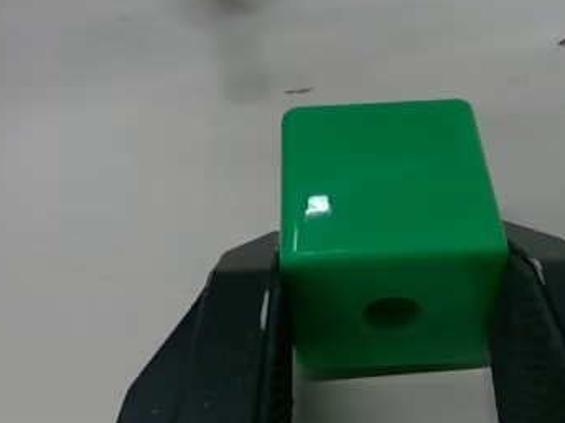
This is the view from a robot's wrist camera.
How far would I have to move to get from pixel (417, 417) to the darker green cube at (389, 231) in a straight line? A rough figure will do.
3 cm
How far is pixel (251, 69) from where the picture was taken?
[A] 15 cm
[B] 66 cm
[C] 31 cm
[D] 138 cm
[A]
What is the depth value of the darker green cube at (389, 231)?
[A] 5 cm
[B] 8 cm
[B]
